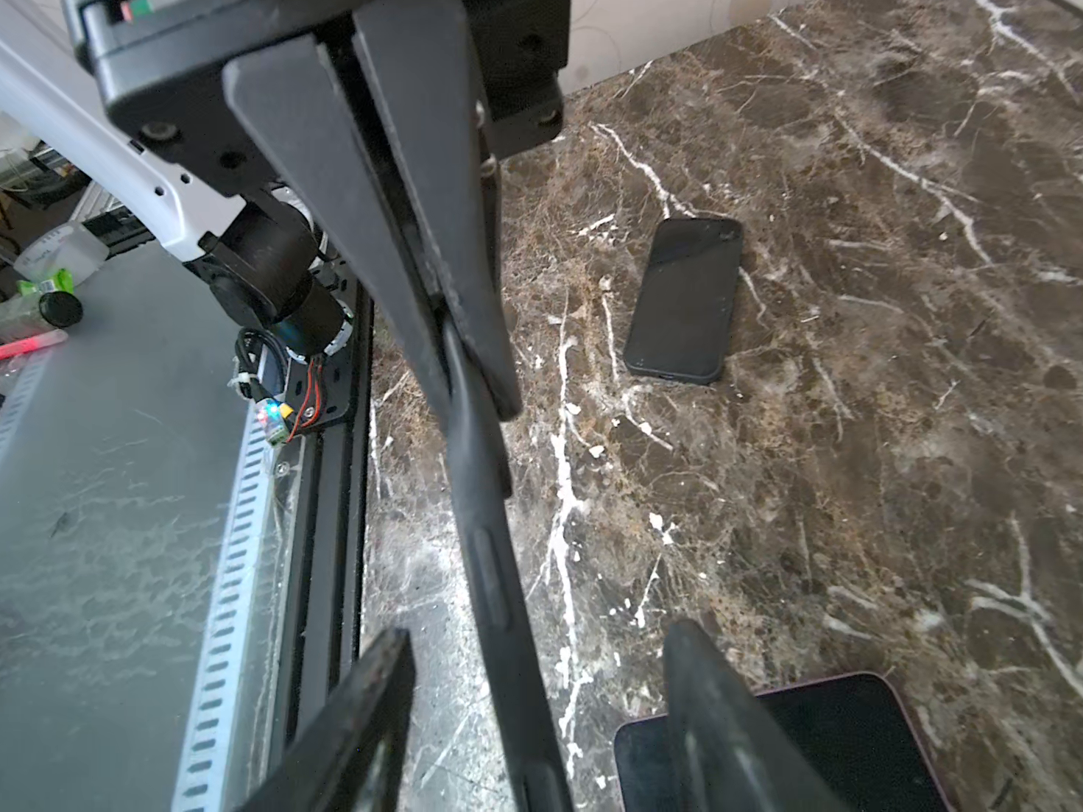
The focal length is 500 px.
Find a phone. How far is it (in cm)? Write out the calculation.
Position in the image: (679, 335)
Opposite edges: (639, 290), (733, 304)
Size in the image = √((733 − 639)² + (304 − 290)²) = 95 px
Physical size ≈ 7.3 cm
Depth = focal length × physical size ÷ size in the image = 500 × 7.3 ÷ 95 = 38.4 cm
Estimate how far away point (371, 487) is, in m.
0.402
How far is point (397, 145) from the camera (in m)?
0.095
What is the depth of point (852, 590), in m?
0.280
